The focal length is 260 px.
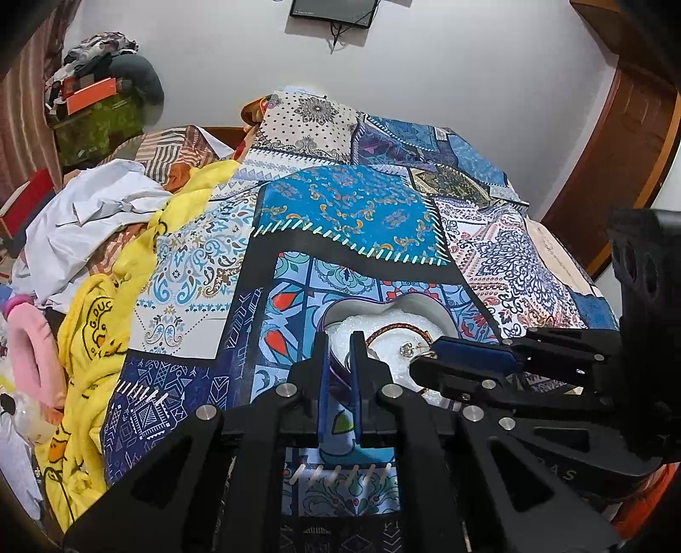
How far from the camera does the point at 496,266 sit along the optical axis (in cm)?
25.2

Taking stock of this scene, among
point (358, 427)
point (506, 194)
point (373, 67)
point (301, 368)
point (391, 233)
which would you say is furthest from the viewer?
point (373, 67)

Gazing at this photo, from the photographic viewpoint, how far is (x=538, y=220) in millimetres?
1876

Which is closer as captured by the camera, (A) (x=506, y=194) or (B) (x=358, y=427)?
(B) (x=358, y=427)

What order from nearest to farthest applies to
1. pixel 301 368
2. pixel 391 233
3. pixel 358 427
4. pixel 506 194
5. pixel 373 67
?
pixel 358 427 → pixel 301 368 → pixel 391 233 → pixel 506 194 → pixel 373 67

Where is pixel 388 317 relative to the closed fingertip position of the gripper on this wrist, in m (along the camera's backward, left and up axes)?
(-0.053, -0.034, 0.004)

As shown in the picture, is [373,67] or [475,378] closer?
[475,378]

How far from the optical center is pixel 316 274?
8.61 inches

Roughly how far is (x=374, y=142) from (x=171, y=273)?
0.575m

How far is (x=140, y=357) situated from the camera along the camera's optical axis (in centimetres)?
17.4

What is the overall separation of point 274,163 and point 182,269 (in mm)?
348

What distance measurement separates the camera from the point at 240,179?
43.4cm

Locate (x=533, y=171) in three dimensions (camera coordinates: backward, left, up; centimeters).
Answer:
(-153.9, -152.6, 81.5)

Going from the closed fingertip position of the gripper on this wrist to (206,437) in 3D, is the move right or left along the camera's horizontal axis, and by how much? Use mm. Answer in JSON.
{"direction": "left", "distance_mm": 36}

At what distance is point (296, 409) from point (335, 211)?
235 millimetres

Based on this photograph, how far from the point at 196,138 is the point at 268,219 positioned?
0.766 metres

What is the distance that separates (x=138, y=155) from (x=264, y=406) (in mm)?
1009

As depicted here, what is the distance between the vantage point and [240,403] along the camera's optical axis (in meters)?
0.140

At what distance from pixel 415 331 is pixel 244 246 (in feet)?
0.563

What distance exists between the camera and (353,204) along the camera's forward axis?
0.308 meters

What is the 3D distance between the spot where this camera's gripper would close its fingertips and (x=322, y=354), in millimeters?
31

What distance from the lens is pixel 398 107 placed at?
1253 millimetres

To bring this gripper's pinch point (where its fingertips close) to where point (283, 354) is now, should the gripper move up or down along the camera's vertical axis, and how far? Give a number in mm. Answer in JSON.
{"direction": "down", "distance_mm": 20}

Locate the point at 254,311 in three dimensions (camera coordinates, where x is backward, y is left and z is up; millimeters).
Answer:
(-184, 64, -27)

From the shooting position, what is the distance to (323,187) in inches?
11.74

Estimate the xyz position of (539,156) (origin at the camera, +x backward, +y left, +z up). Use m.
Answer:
(-1.431, -1.531, 0.908)
